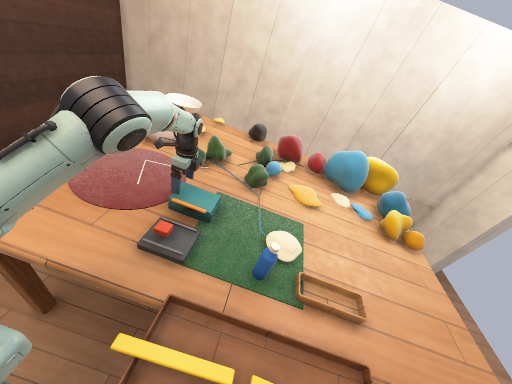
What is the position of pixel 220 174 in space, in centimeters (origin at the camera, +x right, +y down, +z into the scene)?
(-17.2, -8.5, 95.7)

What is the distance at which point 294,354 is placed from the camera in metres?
0.481

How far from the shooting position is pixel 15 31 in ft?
3.458

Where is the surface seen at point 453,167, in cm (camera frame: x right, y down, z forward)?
(173.3, -21.5, 173.7)

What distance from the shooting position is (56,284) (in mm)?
1049

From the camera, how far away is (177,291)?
0.511 meters

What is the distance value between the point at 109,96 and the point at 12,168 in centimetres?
14.5

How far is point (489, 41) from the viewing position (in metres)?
1.270

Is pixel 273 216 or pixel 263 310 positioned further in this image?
pixel 273 216

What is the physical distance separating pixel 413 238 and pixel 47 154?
1.252m

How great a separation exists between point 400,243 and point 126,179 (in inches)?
49.53

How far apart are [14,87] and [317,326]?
1.921 metres

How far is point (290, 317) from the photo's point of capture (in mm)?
548

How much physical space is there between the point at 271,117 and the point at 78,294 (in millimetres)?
1794

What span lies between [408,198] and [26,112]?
3080 millimetres

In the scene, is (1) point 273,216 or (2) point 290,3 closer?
(1) point 273,216

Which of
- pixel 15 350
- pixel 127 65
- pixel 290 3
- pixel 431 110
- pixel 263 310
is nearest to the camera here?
pixel 15 350

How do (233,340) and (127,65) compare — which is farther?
(127,65)

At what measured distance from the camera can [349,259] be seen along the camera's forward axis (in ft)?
2.582

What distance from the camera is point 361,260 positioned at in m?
0.803

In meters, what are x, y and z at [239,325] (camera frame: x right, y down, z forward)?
(-0.041, 0.329, 0.488)

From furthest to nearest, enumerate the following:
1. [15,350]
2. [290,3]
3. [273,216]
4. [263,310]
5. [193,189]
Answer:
[290,3] → [273,216] → [193,189] → [263,310] → [15,350]

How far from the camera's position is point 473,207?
1.637m
